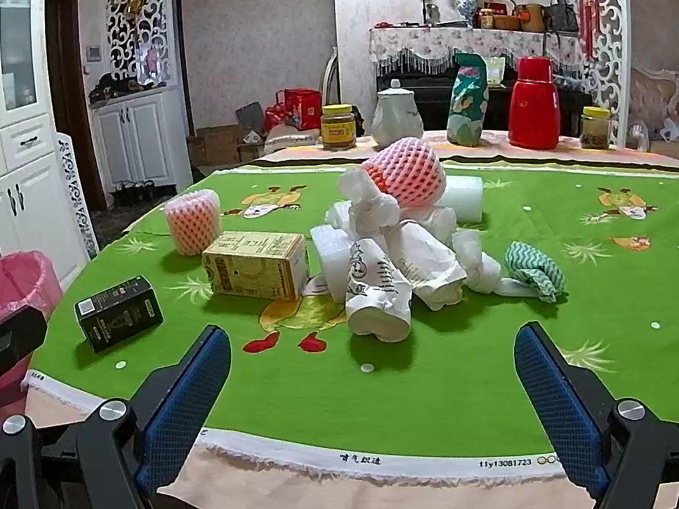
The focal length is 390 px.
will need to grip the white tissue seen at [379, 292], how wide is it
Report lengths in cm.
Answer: Close to 5 cm.
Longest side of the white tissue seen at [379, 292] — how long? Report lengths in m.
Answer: Probably 0.07 m.
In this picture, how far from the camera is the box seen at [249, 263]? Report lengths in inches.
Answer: Somewhere near 14 in.
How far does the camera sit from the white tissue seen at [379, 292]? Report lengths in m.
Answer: Somewhere near 0.30 m.
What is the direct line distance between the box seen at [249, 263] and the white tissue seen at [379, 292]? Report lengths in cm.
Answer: Roughly 14 cm in a straight line.
